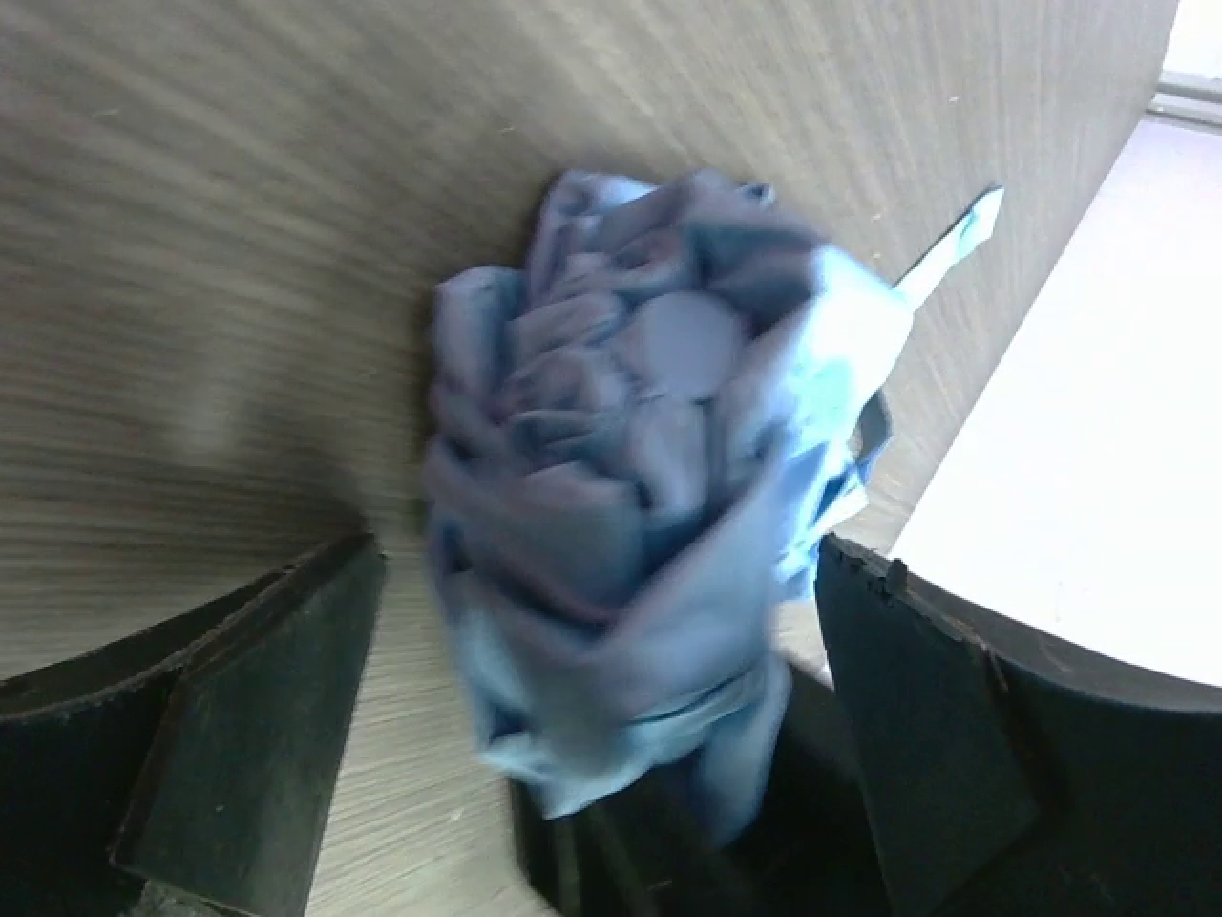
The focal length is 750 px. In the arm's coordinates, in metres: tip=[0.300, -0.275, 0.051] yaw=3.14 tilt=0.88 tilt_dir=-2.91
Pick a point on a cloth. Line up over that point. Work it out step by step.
Cloth: pixel (652, 392)
Going straight down, the gripper lands at: (596, 554)
Error right in the picture: about 0.003 m
Error up in the picture: about 0.042 m
Picture right, in the arm's axes = (cos(yaw), sin(yaw)) = (cos(3.14), sin(3.14)) = (-1.000, 0.002)
Picture up, in the arm's axes = (-sin(yaw), cos(yaw)) = (-0.002, -1.000)
Move = error right * picture right + error up * picture up = 0.003 * (-1.000, 0.002) + 0.042 * (-0.002, -1.000) = (-0.003, -0.042) m
Goal = tip + move = (0.300, -0.275) + (-0.003, -0.042) = (0.297, -0.317) m
Distance to move = sqrt((-0.003)^2 + (-0.042)^2) = 0.042 m
Lined up before moving (within 0.02 m)? 0.042 >= 0.02, so no
